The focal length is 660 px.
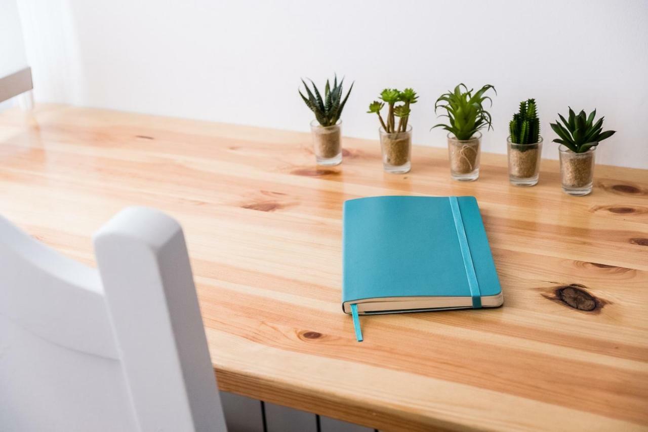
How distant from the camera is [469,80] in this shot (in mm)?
1260

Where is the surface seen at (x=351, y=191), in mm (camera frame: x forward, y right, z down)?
(1174, 48, -44)

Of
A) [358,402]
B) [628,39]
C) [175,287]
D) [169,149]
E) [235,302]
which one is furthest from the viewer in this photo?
[169,149]

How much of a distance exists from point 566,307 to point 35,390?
0.61 meters

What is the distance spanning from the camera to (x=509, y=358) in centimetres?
74

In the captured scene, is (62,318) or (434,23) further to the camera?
(434,23)

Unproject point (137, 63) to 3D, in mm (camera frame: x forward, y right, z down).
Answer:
(1577, -446, -365)

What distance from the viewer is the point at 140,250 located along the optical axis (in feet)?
1.35

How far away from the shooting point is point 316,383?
28.0 inches

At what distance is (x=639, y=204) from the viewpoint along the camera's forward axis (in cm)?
107

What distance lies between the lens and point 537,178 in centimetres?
115

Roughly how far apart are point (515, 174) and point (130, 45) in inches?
37.8

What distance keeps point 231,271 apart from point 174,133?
0.65 meters

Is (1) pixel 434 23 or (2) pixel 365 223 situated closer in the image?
(2) pixel 365 223

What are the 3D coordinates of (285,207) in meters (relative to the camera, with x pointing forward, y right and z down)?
(1.12, -0.07, -0.01)

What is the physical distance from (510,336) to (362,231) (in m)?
0.29

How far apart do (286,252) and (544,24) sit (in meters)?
0.62

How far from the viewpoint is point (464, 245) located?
0.93 meters

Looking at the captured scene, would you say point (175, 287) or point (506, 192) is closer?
point (175, 287)

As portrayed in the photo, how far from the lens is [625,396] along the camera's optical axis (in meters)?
0.67

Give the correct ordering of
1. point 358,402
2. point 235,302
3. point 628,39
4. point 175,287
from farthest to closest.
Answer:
point 628,39
point 235,302
point 358,402
point 175,287

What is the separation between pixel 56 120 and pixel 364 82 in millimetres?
772

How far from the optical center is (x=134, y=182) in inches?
49.5
